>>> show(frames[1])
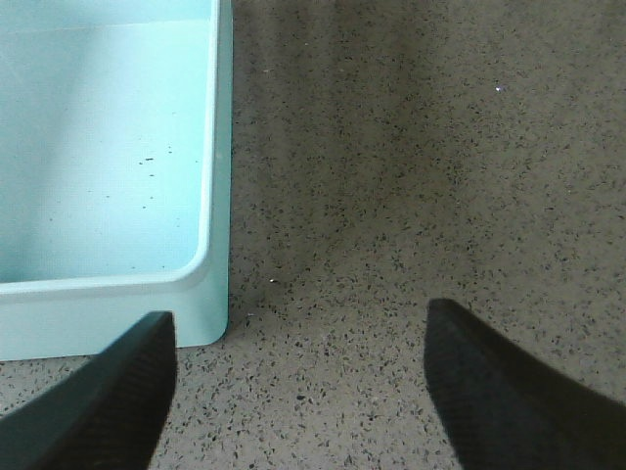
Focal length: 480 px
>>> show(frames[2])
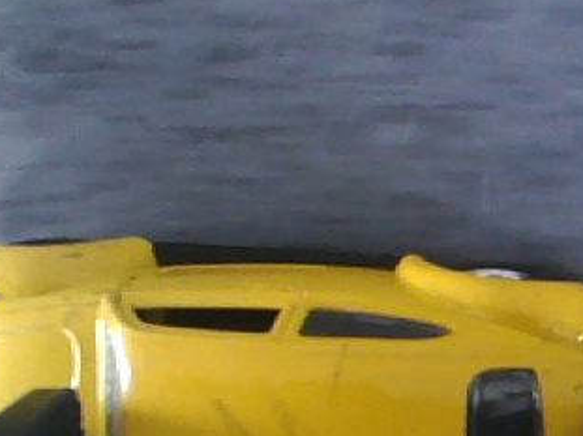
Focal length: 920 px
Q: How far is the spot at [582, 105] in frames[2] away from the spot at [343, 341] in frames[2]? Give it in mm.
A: approx. 52 mm
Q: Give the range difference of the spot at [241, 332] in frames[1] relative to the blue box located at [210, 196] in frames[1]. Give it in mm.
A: approx. 73 mm
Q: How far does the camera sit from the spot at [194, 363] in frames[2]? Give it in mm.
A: approx. 111 mm
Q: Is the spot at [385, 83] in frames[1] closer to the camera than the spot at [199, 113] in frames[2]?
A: no
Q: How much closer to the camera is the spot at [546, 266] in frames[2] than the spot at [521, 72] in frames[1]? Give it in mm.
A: 250 mm
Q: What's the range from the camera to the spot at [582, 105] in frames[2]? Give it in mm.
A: approx. 132 mm
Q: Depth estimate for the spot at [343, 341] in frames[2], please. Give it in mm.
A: approx. 110 mm
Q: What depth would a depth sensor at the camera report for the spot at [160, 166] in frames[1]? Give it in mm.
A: approx. 338 mm
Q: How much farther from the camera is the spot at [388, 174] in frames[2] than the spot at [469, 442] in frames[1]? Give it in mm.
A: 50 mm
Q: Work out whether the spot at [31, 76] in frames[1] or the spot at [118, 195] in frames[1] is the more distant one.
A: the spot at [31, 76] in frames[1]
